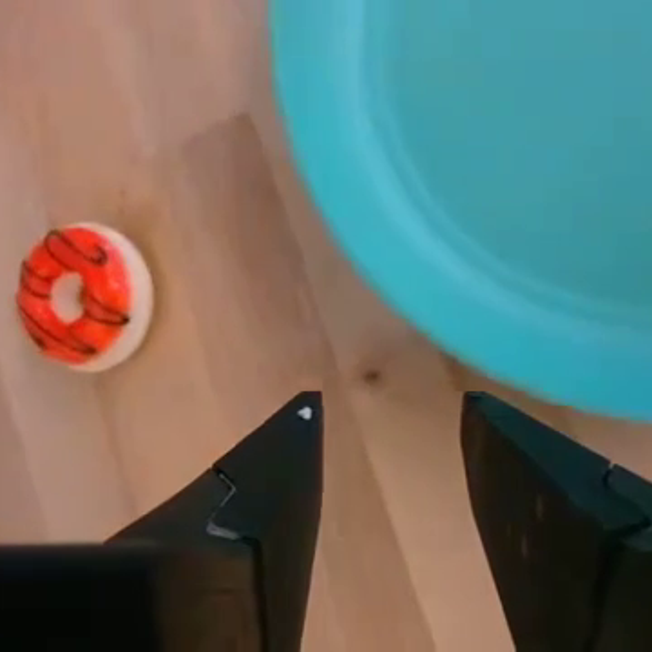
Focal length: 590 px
**Question:** Estimate the red donut's real width, not how big it looks in the image. Give it in metres. Just the number.
**Answer:** 0.047

**Question:** Which is farther from the spot the photo was taken from, the red donut or the plate?
**Answer:** red donut

